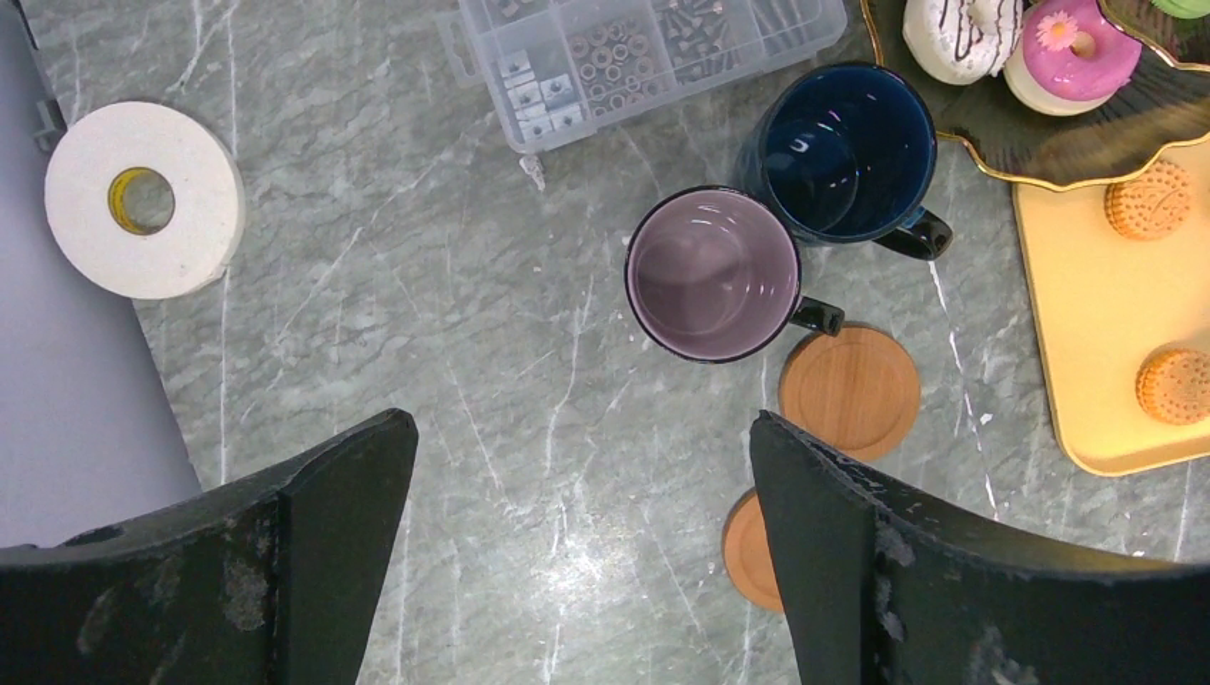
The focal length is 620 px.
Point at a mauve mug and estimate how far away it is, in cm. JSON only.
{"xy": [711, 274], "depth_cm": 38.9}
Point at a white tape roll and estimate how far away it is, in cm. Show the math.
Pixel: (143, 200)
Edge pixels: (46, 201), (243, 201)
Apparent size = 243 - 46 = 197 px
Actual size ~ 12.2 cm
Depth = focal length * actual size / apparent size = 620 * 12.2 / 197 = 38.4 cm
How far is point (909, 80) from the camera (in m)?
0.36
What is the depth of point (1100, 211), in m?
0.39
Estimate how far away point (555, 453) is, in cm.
40.6
